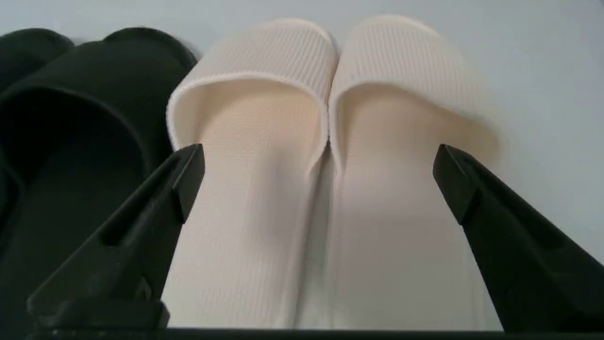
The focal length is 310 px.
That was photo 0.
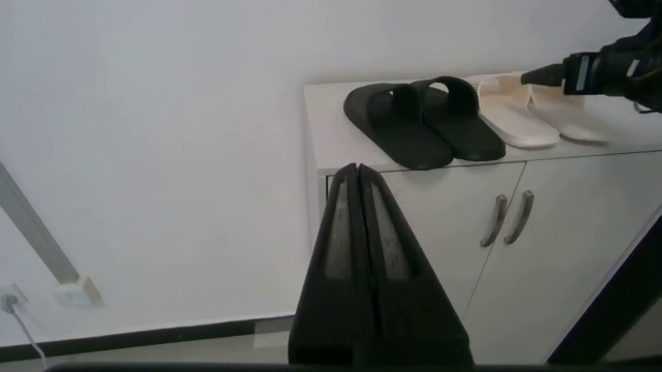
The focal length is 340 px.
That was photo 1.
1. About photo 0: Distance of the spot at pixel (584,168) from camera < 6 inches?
No
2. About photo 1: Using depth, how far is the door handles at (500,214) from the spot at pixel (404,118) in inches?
Best guess: 6.6 inches.
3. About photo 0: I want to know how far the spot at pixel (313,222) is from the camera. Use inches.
About 7.3 inches from the camera.
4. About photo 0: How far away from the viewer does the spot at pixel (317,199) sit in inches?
The depth is 7.6 inches.
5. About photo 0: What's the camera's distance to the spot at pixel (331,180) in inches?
Its depth is about 7.7 inches.
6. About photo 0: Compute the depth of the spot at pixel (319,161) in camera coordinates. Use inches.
Its depth is about 7.9 inches.
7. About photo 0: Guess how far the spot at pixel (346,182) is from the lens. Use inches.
It's roughly 7.5 inches from the lens.
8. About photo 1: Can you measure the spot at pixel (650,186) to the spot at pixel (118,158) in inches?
It comes to 31.6 inches.
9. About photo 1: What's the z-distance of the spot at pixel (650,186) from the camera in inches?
It's about 17.0 inches away.
